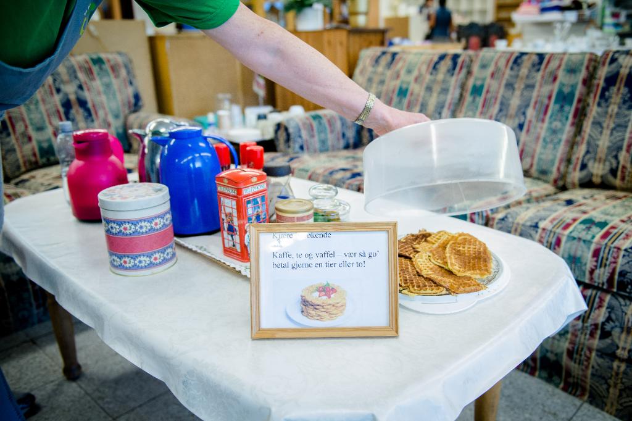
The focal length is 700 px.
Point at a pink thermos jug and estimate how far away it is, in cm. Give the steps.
Pixel: (92, 172)
Edge pixels: (85, 220), (99, 129)
Size in the image = √((99 - 85)² + (220 - 129)²) = 92 px
True size ≈ 23.9 cm
Depth = focal length × true size / size in the image = 700 × 23.9 / 92 = 181.8 cm
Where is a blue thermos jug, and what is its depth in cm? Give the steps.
Pixel: (191, 179)
Edge pixels: (185, 126), (198, 233)
Size in the image = √((198 - 185)² + (233 - 126)²) = 108 px
True size ≈ 25.8 cm
Depth = focal length × true size / size in the image = 700 × 25.8 / 108 = 167.2 cm
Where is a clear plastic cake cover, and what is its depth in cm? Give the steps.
Pixel: (443, 168)
Edge pixels: (365, 178), (519, 158)
Size in the image = √((519 - 365)² + (178 - 158)²) = 155 px
True size ≈ 30.6 cm
Depth = focal length × true size / size in the image = 700 × 30.6 / 155 = 138.2 cm
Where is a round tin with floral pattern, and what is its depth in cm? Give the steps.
Pixel: (137, 228)
Edge pixels: (130, 184), (146, 274)
Size in the image = √((146 - 130)² + (274 - 184)²) = 91 px
True size ≈ 19.9 cm
Depth = focal length × true size / size in the image = 700 × 19.9 / 91 = 153.1 cm
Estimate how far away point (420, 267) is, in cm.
146.3
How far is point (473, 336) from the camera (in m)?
1.30
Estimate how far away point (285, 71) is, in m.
1.64
